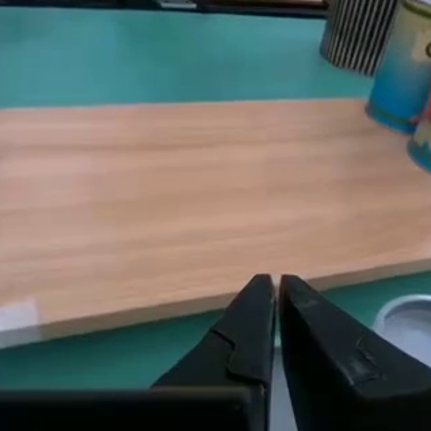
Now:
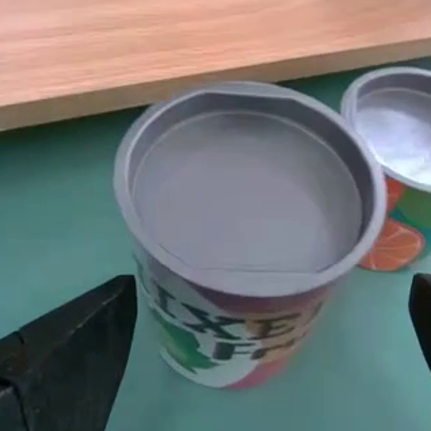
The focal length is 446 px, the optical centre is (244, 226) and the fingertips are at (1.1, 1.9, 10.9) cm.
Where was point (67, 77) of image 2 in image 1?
[142, 290]
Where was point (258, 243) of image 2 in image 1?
out of view
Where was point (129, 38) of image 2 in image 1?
[191, 253]
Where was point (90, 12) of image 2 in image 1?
[160, 228]
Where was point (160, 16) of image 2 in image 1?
[216, 233]
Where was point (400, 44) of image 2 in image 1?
[415, 261]
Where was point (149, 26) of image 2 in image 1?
[207, 242]
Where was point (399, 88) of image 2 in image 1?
[418, 311]
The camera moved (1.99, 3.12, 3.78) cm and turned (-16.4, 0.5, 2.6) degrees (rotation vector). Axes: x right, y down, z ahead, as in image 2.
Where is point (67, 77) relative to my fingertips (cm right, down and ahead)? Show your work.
Same point in image 1: (142, 290)
Lens distortion: small
Without the rotation = (142, 290) rotated by (16.4, -0.5, -2.6) degrees = (138, 166)
Shift in y = 166 − 77 = 89 px
Pixels from centre = 166 − 226 = -60 px
Depth = (focal length × move down − pixels from centre × move ahead) ÷ shift = (446 × 3.12 − (-60) × 3.78) ÷ 89 = (1391.52 − (-226.8)) ÷ 89 = 1618.32 ÷ 89 = 18.2 cm
Right of the camera = (x − centre x) × depth ÷ focal length = (67 − 244) × 18.2 ÷ 446 = -7.2 cm
Down from the camera = (y − centre y) × depth ÷ focal length = (77 − 226) × 18.2 ÷ 446 = -6.1 cm
Offset = (right, down, depth) − fingertips = (-7.2, -6.1, 18.2) − (1.1, 1.9, 10.9) = (-8.3, -8.0, 7.3) cm
Is that point where the fingertips would close? no
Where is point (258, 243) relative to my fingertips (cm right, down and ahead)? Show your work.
Same point in image 1: out of view, so can't triangulate
Depth ≈ 11.0 cm
Right of the camera = (x − centre x) × depth ÷ focal length = (258 − 244) × 11.0 ÷ 446 = 0.3 cm
Down from the camera = (y − centre y) × depth ÷ focal length = (243 − 226) × 11.0 ÷ 446 = 0.4 cm
Offset = (right, down, depth) − fingertips = (0.3, 0.4, 11.0) − (1.1, 1.9, 10.9) = (-0.8, -1.5, 0.1) cm
Is that point where the fingertips would close? maybe
